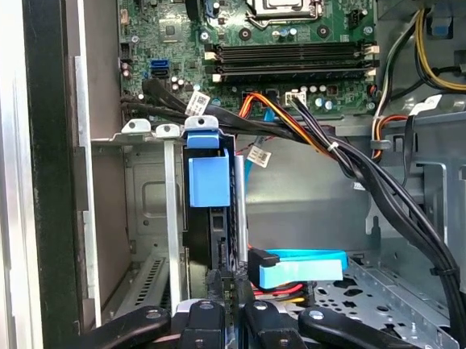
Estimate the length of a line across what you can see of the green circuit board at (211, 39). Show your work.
Real span ≈ 24.4 cm
Edges: (120, 39), (373, 39)
Apparent span = 373 - 120 = 253 px
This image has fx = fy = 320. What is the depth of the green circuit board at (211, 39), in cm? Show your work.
Distance from the camera = focal length × real span / apparent span = 320 × 24.4 / 253 = 30.9 cm
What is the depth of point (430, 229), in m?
0.206
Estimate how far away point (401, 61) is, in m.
0.312
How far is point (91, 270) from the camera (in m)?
0.159
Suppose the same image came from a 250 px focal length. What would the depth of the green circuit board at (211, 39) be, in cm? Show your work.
Distance from the camera = focal length × real span / apparent span = 250 × 24.4 / 253 = 24.1 cm
